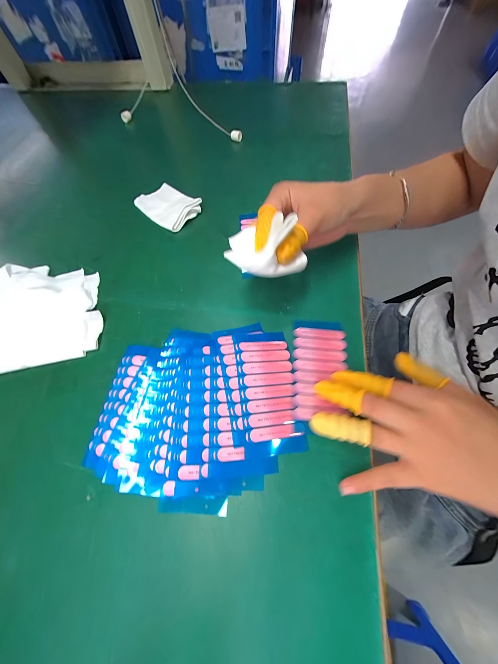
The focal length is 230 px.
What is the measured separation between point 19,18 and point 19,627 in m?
1.34

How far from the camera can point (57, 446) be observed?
210 millimetres

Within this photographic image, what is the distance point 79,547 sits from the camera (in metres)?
0.19

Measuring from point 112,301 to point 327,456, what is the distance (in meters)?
0.29

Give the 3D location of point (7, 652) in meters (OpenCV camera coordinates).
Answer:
(-0.172, 0.228, 0.162)

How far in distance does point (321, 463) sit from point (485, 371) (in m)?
0.18

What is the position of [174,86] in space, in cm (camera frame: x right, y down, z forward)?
(-16.8, -55.3, 51.5)

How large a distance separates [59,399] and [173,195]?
0.32 m

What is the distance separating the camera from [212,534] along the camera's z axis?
0.602 feet

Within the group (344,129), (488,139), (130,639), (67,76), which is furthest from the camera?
(67,76)

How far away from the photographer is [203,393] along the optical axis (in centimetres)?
20.9

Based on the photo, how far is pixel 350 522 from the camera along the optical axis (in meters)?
0.18

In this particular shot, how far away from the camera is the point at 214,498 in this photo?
19.2cm

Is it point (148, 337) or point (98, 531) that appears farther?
point (148, 337)

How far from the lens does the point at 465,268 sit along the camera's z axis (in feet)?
0.93

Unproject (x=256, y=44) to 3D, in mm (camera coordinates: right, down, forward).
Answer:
(22, -806, 641)

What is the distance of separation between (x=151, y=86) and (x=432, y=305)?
0.72m

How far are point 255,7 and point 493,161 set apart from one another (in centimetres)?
81.4

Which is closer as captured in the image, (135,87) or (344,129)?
(344,129)

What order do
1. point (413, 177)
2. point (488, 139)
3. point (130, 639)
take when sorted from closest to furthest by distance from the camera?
point (130, 639) → point (488, 139) → point (413, 177)

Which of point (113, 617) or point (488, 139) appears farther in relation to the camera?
point (488, 139)

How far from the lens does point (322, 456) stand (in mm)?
203

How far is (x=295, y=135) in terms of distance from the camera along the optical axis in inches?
16.57
